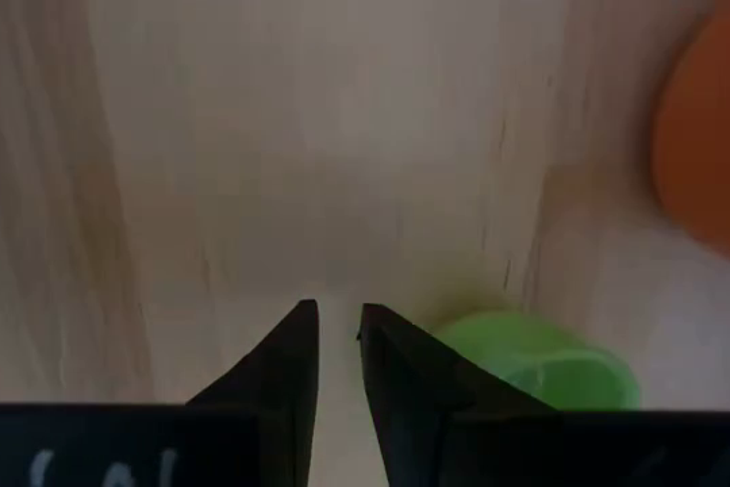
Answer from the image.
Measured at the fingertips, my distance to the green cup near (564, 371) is 6 cm.
